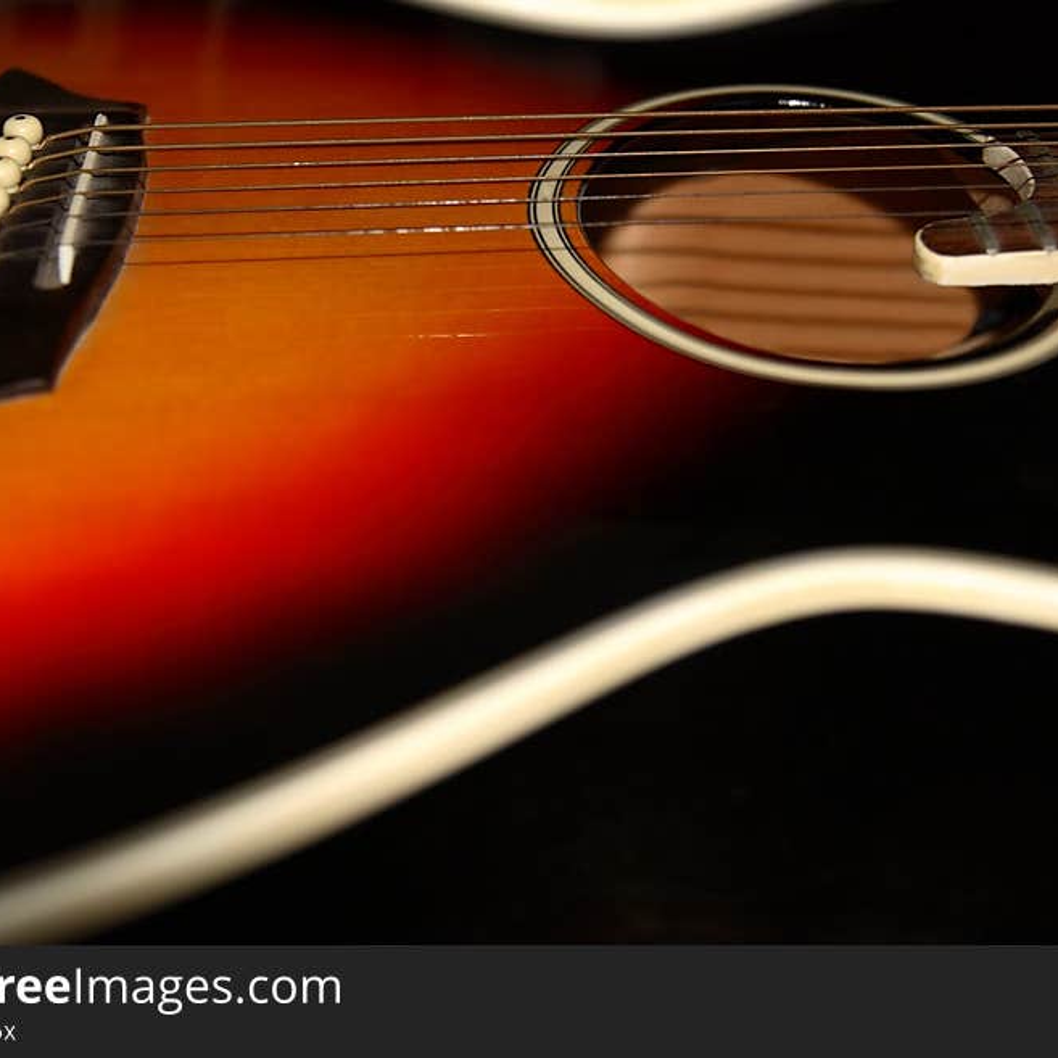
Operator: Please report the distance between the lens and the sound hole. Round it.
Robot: Roughly 0.41 metres from the viewpoint.
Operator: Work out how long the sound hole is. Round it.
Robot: Probably 0.11 metres.
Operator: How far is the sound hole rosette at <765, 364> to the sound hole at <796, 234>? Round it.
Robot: About 0.11 metres, straight-line.
